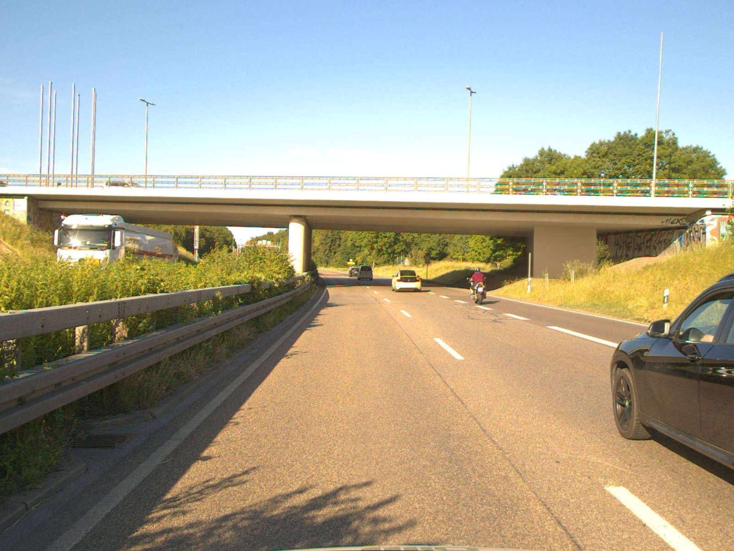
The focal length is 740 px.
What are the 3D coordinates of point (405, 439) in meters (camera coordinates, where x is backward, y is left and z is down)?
(-6.65, -0.35, 1.40)

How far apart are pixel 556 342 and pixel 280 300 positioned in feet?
32.5

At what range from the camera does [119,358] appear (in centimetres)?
723

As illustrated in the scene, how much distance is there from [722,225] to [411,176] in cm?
1988

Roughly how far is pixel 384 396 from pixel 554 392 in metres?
2.17

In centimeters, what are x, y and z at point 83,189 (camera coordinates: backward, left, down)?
(-6148, 2337, -675)

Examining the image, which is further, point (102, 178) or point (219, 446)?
point (102, 178)

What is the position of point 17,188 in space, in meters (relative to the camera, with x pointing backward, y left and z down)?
(-64.15, 30.03, -7.09)

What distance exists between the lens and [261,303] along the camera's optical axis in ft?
58.8

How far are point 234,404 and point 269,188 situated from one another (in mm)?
47690

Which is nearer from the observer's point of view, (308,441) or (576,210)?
(308,441)

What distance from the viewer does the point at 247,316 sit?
15.7 meters

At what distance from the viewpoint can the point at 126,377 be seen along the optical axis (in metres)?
7.74

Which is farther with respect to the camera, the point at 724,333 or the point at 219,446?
the point at 219,446

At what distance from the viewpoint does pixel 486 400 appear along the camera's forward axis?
877 cm

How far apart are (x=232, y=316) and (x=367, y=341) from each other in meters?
3.28

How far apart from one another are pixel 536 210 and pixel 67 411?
4630 cm

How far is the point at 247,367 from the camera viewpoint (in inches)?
459

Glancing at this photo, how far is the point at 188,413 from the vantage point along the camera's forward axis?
26.0 feet

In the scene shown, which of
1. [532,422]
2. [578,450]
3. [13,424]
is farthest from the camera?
[532,422]

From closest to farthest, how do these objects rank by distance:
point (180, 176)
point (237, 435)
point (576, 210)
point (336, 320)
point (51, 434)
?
point (51, 434), point (237, 435), point (336, 320), point (576, 210), point (180, 176)

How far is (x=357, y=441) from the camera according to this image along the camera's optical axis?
6710 millimetres

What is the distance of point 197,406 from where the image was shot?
8328mm
